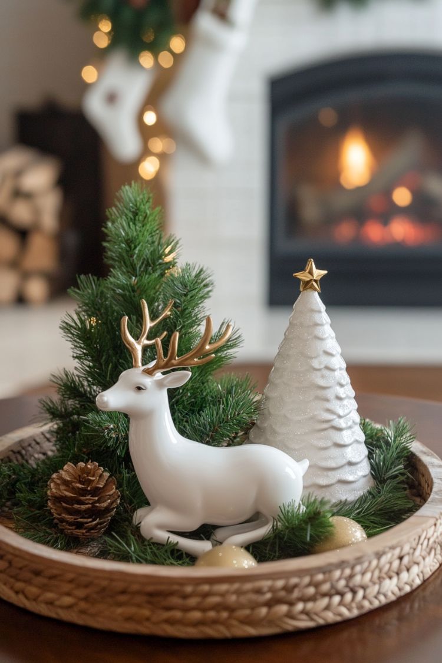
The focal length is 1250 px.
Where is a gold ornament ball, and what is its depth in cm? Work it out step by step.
Pixel: (227, 557)
Edges: (198, 557), (256, 560)
Span in pixels = √((256 - 198)² + (560 - 557)²) = 58 px
True span ≈ 4.7 cm
Distance from the camera = focal length × true span / span in pixels = 1250 × 4.7 / 58 = 101.3 cm
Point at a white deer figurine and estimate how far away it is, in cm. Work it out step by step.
Pixel: (190, 462)
Edges: (122, 319), (250, 542)
Span in pixels = √((250 - 122)² + (542 - 319)²) = 257 px
True span ≈ 22.4 cm
Distance from the camera = focal length × true span / span in pixels = 1250 × 22.4 / 257 = 108.9 cm
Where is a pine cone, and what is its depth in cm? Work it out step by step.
Pixel: (82, 499)
Edges: (78, 462), (88, 538)
Span in pixels = √((88 - 78)² + (538 - 462)²) = 77 px
True span ≈ 6.8 cm
Distance from the camera = focal length × true span / span in pixels = 1250 × 6.8 / 77 = 110.4 cm
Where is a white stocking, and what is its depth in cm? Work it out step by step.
Pixel: (119, 105)
Edges: (118, 160), (121, 50)
Span in pixels = √((121 - 118)² + (160 - 50)²) = 110 px
True span ≈ 30.2 cm
Distance from the camera = focal length × true span / span in pixels = 1250 × 30.2 / 110 = 343.2 cm
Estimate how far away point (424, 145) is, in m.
3.634
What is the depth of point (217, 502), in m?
1.081
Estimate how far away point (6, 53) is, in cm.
434.6
